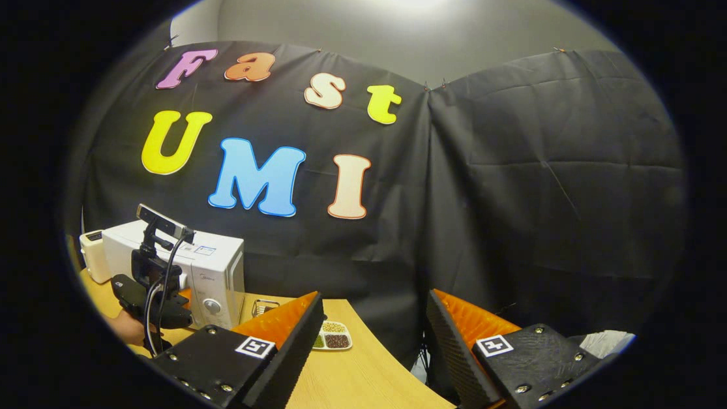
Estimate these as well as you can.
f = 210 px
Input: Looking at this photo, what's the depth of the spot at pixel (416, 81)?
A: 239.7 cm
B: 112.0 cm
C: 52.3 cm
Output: B
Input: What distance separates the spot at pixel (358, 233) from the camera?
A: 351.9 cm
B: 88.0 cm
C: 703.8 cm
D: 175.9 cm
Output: B
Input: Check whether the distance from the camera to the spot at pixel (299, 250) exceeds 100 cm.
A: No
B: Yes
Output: A
